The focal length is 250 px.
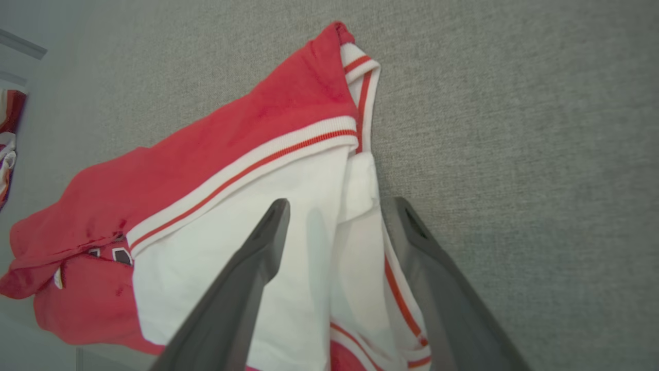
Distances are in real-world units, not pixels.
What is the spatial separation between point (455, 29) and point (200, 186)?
16.0 cm

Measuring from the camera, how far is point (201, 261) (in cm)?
13.7

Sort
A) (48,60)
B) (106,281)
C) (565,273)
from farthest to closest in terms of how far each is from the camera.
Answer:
1. (48,60)
2. (106,281)
3. (565,273)

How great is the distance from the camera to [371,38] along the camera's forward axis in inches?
5.44

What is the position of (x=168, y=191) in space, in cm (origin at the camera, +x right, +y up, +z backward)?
(-10.2, -0.5, -16.0)

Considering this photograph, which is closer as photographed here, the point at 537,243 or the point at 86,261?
the point at 537,243

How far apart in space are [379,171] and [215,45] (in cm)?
16.0

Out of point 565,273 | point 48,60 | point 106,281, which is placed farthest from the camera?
point 48,60

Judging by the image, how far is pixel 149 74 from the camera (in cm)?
22.2

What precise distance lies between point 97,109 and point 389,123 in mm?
308

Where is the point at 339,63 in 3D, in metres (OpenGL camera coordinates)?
(0.005, 0.060, -0.126)

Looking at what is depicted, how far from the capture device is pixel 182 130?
0.169 m

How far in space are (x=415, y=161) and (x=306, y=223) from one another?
0.060 metres

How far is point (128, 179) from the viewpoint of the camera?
0.178m

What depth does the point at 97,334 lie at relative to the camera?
0.672 ft

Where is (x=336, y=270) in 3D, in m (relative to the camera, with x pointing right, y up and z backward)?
(0.003, -0.039, -0.115)

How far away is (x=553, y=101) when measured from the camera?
0.338ft

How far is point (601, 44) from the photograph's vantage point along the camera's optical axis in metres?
0.098

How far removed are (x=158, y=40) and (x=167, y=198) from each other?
166 millimetres

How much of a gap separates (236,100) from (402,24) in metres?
0.107

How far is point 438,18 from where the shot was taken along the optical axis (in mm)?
125

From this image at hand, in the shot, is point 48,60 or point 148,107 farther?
point 48,60

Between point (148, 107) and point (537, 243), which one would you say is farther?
point (148, 107)
